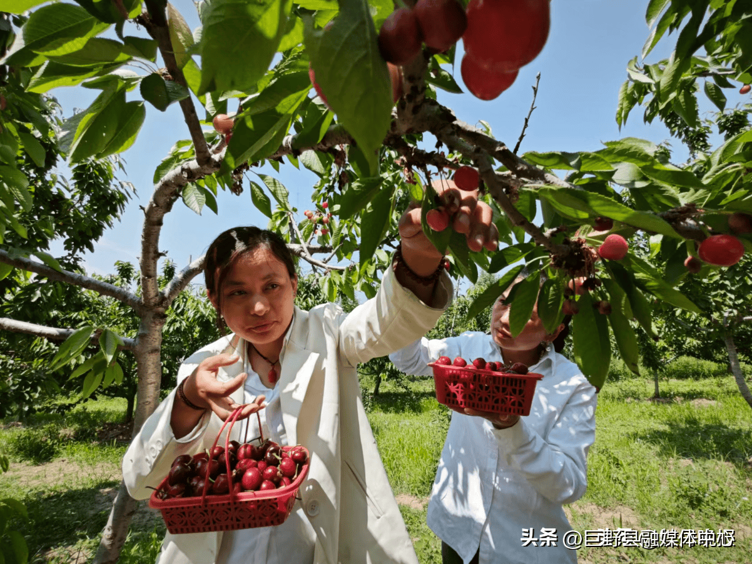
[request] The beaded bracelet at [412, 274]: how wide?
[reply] 0.056 meters
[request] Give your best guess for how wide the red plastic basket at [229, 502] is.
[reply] 0.174 meters
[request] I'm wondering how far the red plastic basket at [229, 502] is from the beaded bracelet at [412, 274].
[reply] 0.342 meters
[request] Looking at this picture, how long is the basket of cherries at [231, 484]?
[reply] 0.193 meters
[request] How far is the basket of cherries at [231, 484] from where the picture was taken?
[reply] 0.560 meters
